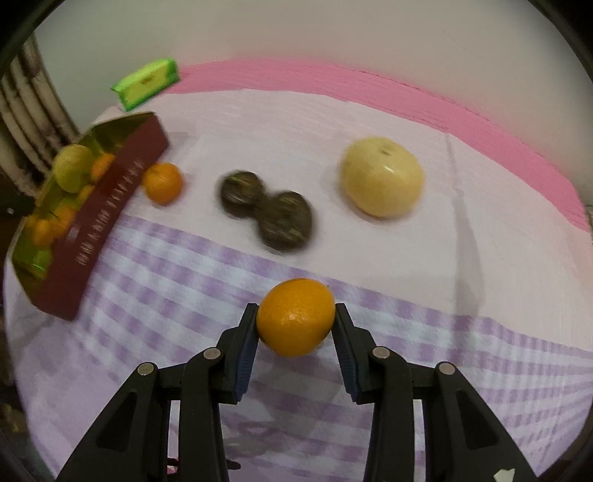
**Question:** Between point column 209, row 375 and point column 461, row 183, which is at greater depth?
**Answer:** Point column 461, row 183

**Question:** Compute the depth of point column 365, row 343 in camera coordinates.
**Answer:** Approximately 3.3 inches

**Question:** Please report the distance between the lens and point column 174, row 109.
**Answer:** Approximately 10.1 inches

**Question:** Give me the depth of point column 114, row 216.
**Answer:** Approximately 6.5 inches

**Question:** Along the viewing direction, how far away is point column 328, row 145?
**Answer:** Approximately 8.4 inches

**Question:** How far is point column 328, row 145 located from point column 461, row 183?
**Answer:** Approximately 6.3 inches

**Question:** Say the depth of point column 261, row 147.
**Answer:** Approximately 8.2 inches

